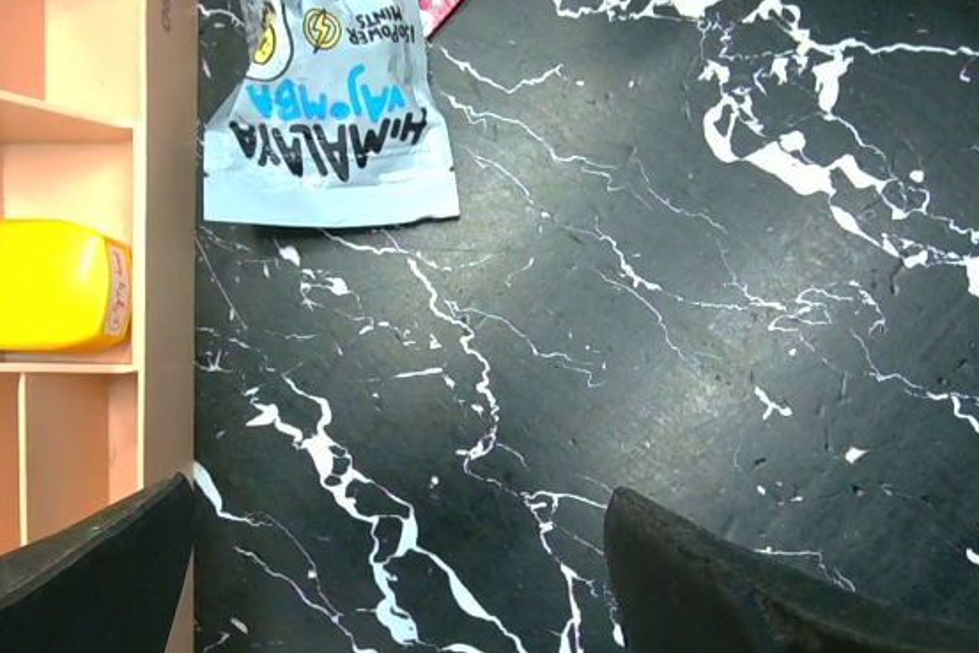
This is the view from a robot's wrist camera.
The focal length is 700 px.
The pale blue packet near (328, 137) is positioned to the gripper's left.
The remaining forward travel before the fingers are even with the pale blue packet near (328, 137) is 14.8 centimeters.
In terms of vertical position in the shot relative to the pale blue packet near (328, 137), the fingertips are further down.
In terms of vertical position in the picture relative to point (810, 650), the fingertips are further up.
